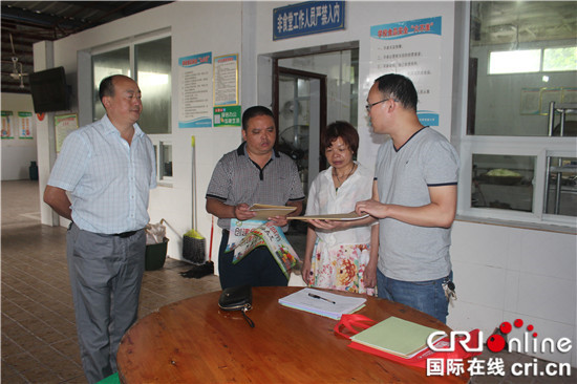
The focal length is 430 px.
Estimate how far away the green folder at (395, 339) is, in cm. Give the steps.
Endpoints: (350, 338), (440, 330)
Actual span ~ 28.3 cm
Span in the image = sqrt((440 - 350)**2 + (338 - 330)**2) = 90 px
Distance from the camera = focal length * actual span / span in the image = 430 * 28.3 / 90 = 135.2 cm
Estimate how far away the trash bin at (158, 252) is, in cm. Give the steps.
Endpoints: (164, 237), (160, 269)
Actual span ~ 36.9 cm
Span in the image = sqrt((164 - 160)**2 + (269 - 237)**2) = 32 px
Distance from the camera = focal length * actual span / span in the image = 430 * 36.9 / 32 = 495.8 cm
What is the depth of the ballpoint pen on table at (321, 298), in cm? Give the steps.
Endpoints: (308, 294), (335, 302)
Actual span ~ 11.6 cm
Span in the image = sqrt((335 - 308)**2 + (302 - 294)**2) = 28 px
Distance from the camera = focal length * actual span / span in the image = 430 * 11.6 / 28 = 178.1 cm
